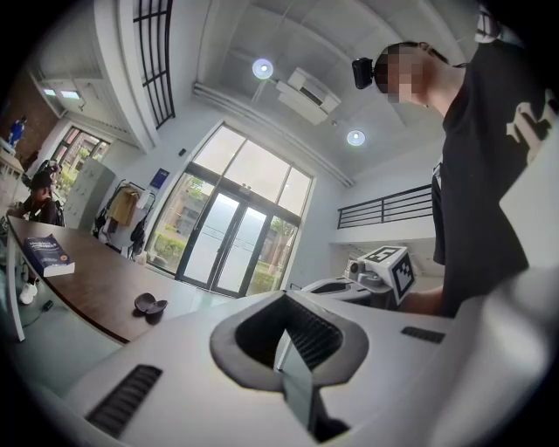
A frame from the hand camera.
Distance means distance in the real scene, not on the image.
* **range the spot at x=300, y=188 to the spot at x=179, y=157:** 11.8 feet
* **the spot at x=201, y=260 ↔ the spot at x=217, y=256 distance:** 1.3 feet
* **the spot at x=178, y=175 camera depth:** 8.5 feet
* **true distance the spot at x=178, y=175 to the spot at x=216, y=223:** 5.0 feet
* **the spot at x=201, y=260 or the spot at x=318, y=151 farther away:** the spot at x=318, y=151
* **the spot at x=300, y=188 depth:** 14.2 feet
